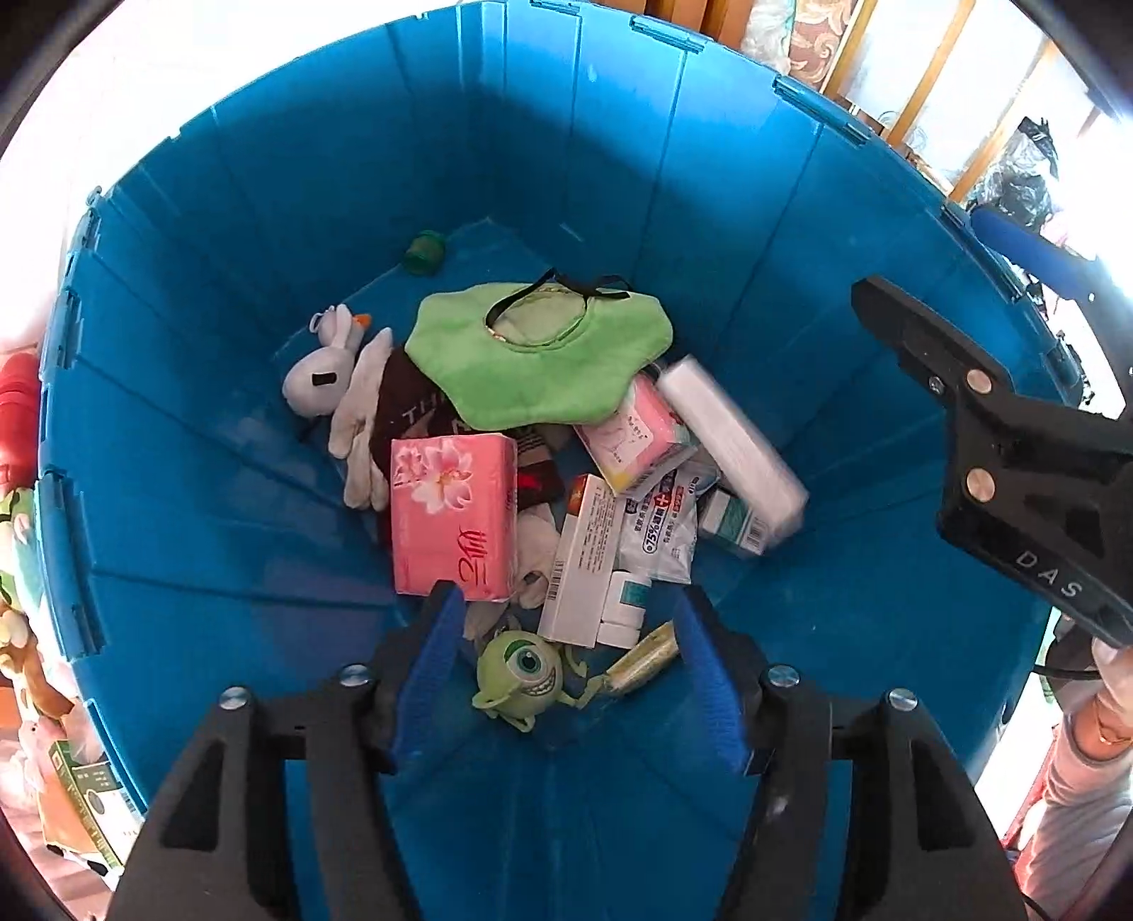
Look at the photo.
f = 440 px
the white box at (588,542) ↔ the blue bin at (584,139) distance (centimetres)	30.7
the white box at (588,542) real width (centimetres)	4.4
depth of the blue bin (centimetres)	25.5
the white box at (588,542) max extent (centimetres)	12.3
